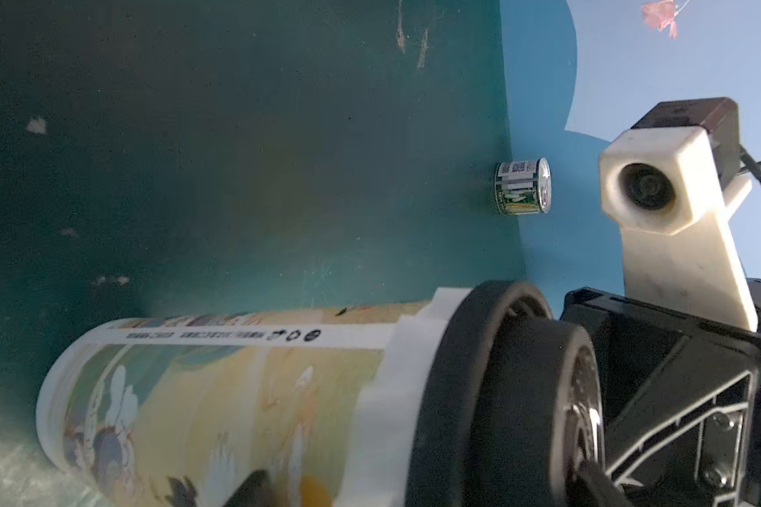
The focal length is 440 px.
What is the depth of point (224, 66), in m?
0.221
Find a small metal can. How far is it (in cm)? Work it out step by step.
Pixel: (522, 180)
Opposite edges: (521, 160), (524, 213)
Size in pixels = sqrt((524 - 521)^2 + (213 - 160)^2) = 53 px
Actual size ≈ 6.3 cm
Distance = focal length * actual size / size in pixels = 440 * 6.3 / 53 = 52.3 cm
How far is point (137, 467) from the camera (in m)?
0.118
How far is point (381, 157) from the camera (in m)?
0.340
